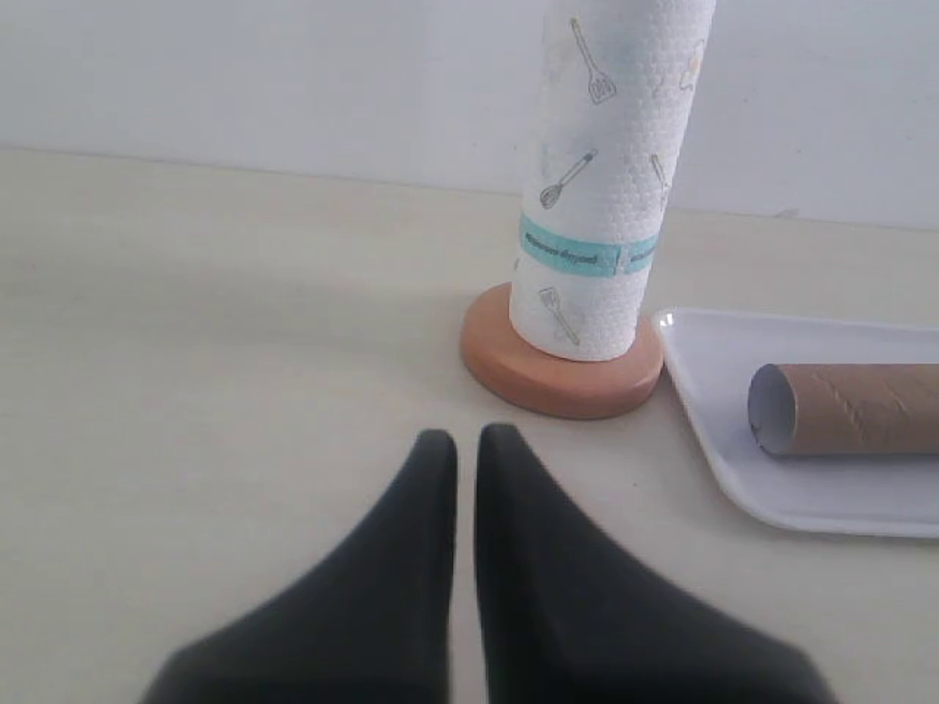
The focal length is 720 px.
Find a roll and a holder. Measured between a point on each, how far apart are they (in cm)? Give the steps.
Roll: pixel (602, 160), depth ≈ 34.1 cm
Holder: pixel (558, 373), depth ≈ 40.8 cm
Offset in the image plane ≈ 10.6 cm
Depth offset = 40.8 - 34.1 = 6.7 cm
Distance = √(offset in the image plane² + depth offset²) = √(10.6² + 6.7²) = 12.5 cm
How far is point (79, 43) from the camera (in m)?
0.59
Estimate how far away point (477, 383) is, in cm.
42.6
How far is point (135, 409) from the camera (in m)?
0.38
